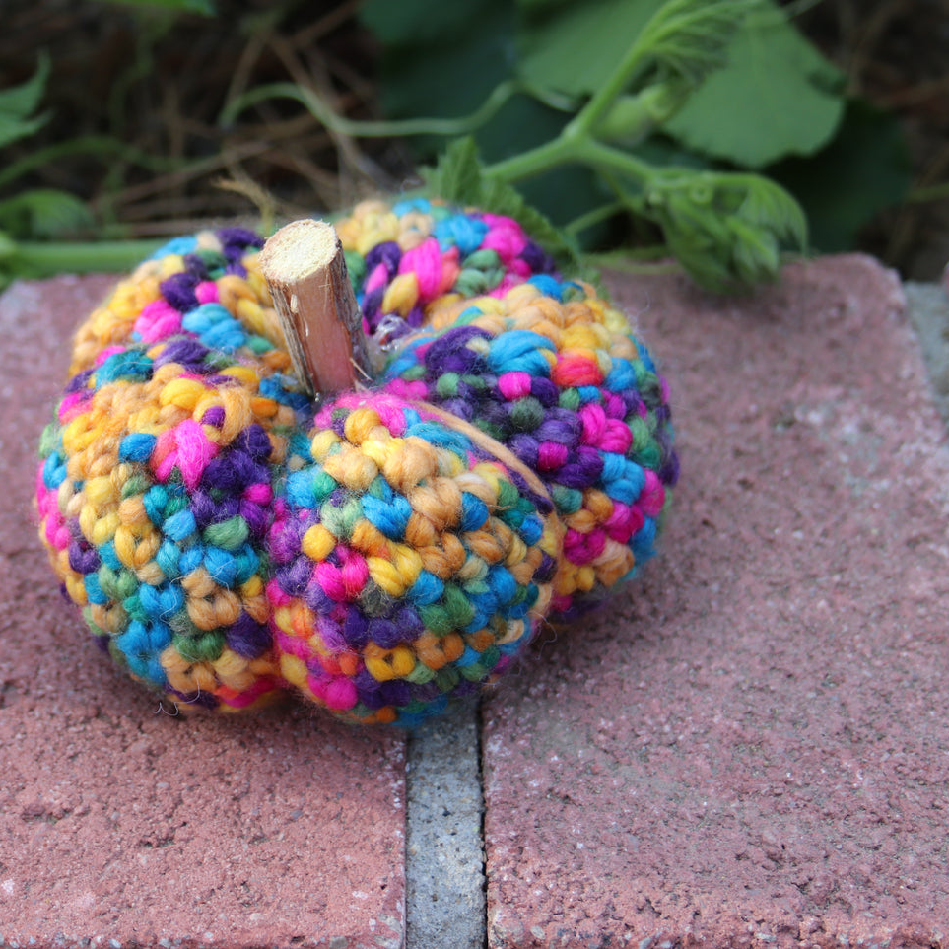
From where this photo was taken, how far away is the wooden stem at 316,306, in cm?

approx. 35.2 cm

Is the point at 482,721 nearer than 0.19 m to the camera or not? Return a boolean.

false

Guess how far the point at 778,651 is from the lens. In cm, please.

approx. 38.0 cm

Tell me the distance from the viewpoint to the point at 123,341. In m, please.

approx. 0.377 m

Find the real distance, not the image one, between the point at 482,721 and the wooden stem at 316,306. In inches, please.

approx. 3.5 in

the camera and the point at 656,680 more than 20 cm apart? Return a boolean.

true

